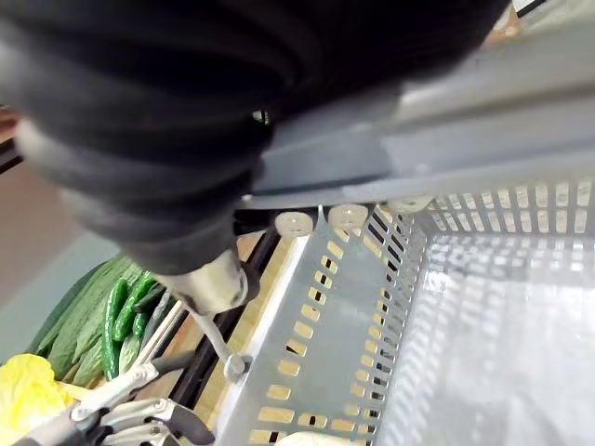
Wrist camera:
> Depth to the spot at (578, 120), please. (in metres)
About 0.044 metres from the camera.
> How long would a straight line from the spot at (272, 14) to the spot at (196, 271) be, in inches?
It comes to 2.5 inches.
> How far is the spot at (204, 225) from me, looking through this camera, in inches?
2.7 inches.
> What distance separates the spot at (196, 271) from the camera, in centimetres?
8.1 centimetres.
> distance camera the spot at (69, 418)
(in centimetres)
About 19.0 centimetres.
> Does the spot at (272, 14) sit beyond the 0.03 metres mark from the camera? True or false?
true
